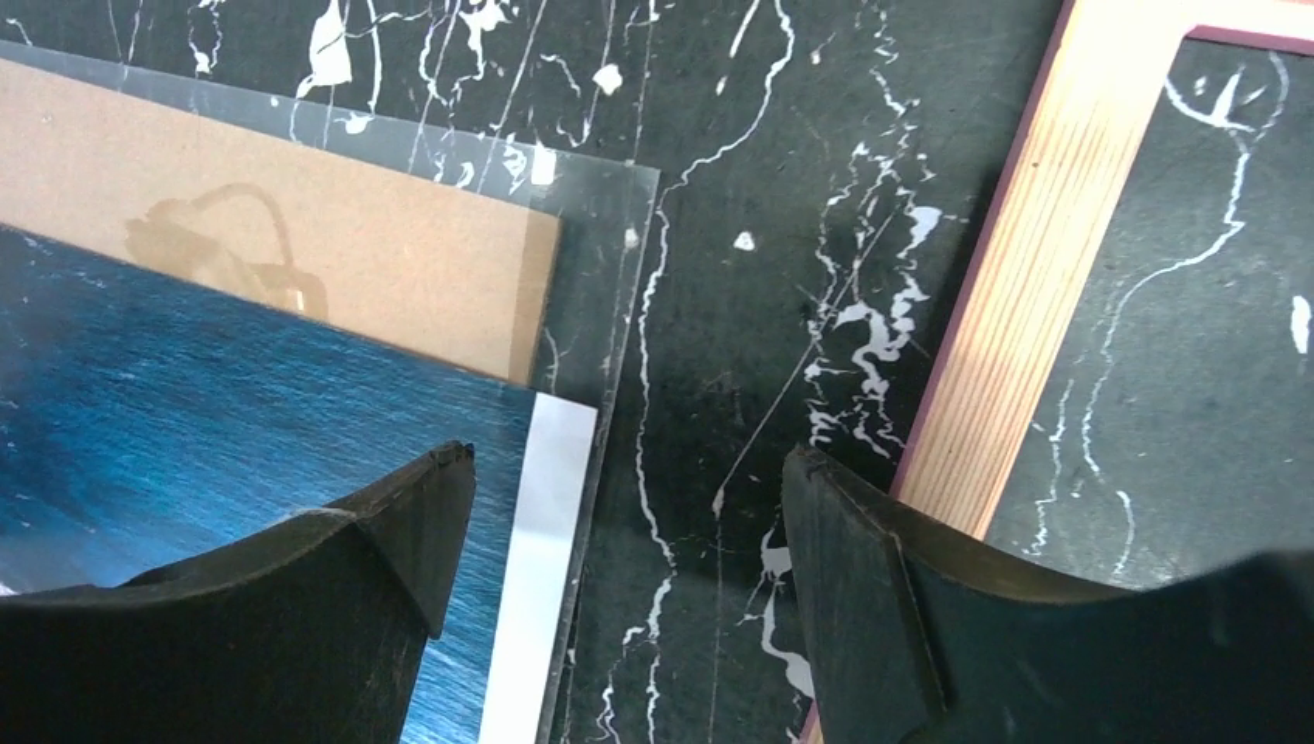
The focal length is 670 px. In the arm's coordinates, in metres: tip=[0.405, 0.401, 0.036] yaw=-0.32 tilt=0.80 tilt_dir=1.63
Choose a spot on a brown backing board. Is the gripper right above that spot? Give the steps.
Brown backing board: at (340, 241)
Spot straight below the gripper: (648, 442)
Error right in the picture ~ -0.085 m
Error up in the picture ~ 0.050 m
Picture right, in the arm's axes = (cos(yaw), sin(yaw)) = (cos(-0.32), sin(-0.32)) = (0.949, -0.315)
Picture up, in the arm's axes = (-sin(yaw), cos(yaw)) = (0.315, 0.949)
Move = error right * picture right + error up * picture up = -0.085 * (0.949, -0.315) + 0.050 * (0.315, 0.949) = (-0.065, 0.074) m
New position = tip + move = (0.405, 0.401) + (-0.065, 0.074) = (0.340, 0.475) m
Distance to move = sqrt((-0.065)**2 + 0.074**2) = 0.098 m
Lined up (within 0.02 m)? 0.098 >= 0.02, so no
